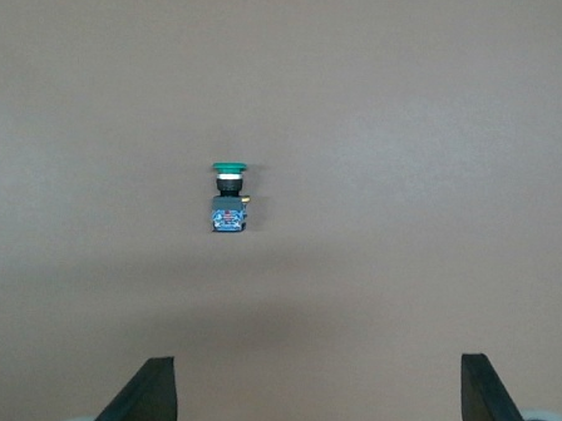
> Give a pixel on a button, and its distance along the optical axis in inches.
<231, 197>, 21.5 inches
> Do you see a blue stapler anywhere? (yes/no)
No
